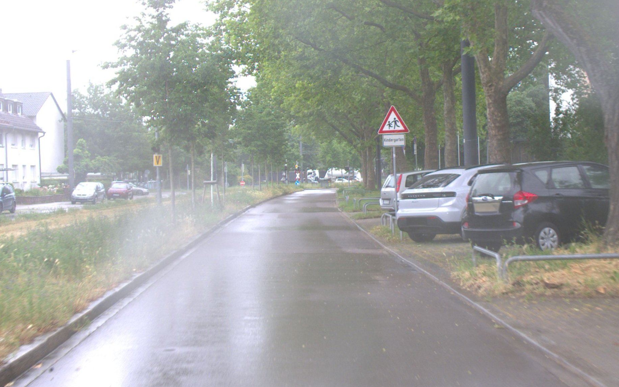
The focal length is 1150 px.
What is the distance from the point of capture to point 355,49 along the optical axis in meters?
46.8

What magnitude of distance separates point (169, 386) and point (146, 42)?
2388cm

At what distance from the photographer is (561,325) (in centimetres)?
1128

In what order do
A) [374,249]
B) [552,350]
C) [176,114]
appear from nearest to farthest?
[552,350]
[374,249]
[176,114]

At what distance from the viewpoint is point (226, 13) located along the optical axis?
154ft

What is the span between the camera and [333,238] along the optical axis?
30675mm

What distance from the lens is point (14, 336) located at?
9646 millimetres

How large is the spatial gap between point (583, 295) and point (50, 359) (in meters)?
6.52

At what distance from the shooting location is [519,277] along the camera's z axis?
45.9 feet

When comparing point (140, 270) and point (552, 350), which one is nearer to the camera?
point (552, 350)

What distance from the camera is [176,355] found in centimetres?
1006

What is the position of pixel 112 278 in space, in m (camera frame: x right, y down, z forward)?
(-2.61, 1.12, 15.27)

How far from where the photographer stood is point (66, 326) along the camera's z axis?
11.0 meters

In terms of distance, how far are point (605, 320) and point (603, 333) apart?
0.67 m

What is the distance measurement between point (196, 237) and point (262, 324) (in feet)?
47.9

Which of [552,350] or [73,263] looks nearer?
[552,350]

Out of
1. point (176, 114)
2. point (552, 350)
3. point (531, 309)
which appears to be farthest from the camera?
point (176, 114)

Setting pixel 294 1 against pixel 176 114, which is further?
pixel 294 1

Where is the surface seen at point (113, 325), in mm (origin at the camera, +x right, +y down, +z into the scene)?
(-2045, 1373, 12019)

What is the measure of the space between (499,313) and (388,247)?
13.1 metres

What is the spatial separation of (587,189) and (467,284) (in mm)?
4420

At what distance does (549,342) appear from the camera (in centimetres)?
1025

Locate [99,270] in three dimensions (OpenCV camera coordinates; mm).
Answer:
(-2903, 1063, 15917)
